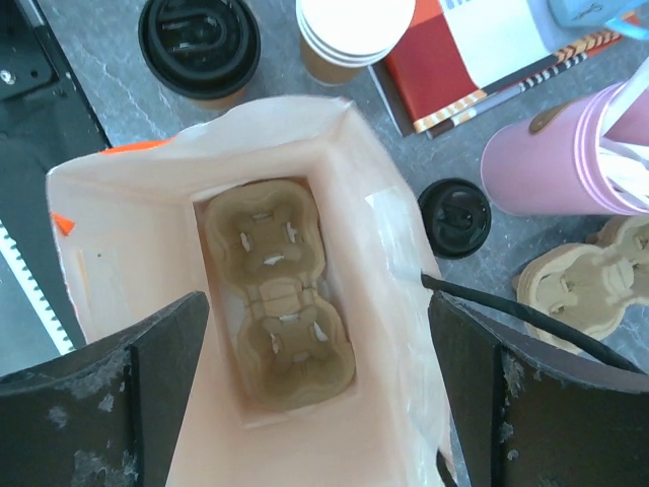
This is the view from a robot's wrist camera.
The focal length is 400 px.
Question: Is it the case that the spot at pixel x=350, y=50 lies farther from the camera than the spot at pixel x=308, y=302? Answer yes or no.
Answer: No.

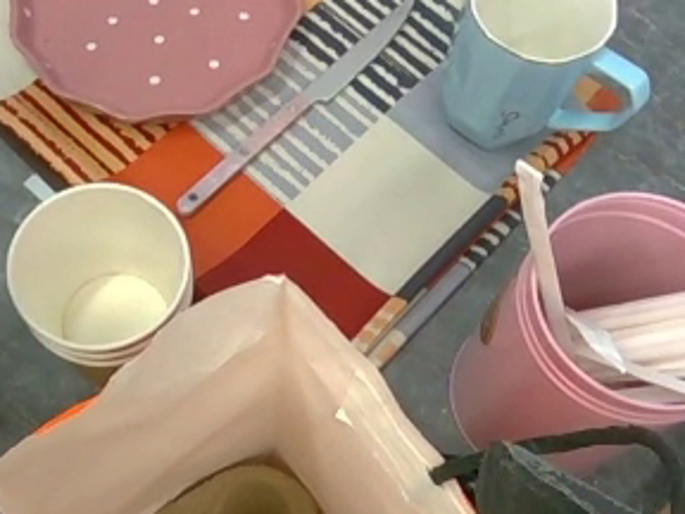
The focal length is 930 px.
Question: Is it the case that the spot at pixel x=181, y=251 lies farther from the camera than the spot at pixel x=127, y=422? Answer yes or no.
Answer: Yes.

